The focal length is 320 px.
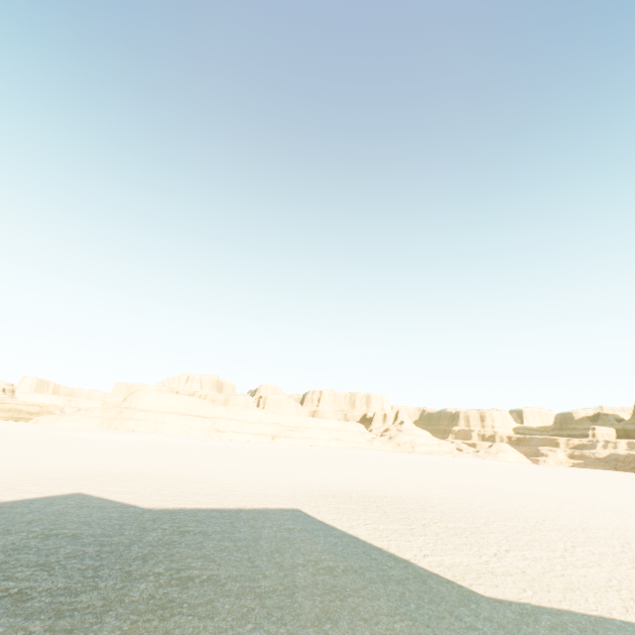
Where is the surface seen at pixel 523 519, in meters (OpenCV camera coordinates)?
(11.17, 10.95, 17.22)

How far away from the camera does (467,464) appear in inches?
2564

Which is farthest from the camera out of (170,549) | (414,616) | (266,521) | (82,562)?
(266,521)

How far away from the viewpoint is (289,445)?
247 ft

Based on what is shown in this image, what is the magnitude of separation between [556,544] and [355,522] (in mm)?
8160

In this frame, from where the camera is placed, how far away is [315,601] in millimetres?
6973

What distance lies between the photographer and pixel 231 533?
11.0 m

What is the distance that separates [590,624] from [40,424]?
87401mm

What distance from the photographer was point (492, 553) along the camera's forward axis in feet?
36.8

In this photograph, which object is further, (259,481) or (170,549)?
(259,481)

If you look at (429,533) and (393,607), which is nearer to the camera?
(393,607)

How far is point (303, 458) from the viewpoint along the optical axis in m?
45.3

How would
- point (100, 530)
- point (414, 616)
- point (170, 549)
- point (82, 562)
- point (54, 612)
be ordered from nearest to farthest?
point (54, 612) → point (414, 616) → point (82, 562) → point (170, 549) → point (100, 530)

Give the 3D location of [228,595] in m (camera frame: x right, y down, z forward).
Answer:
(-1.94, 6.07, 6.92)

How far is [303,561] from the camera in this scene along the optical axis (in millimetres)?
9133

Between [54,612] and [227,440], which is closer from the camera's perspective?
[54,612]

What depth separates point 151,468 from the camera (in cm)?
2414

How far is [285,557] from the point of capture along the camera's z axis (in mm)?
9312

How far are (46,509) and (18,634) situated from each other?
8835 millimetres

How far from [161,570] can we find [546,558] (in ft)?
41.2

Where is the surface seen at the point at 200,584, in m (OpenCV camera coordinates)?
(-2.68, 6.14, 7.29)

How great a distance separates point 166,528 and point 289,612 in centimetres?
658

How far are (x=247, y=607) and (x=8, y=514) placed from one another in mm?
10363
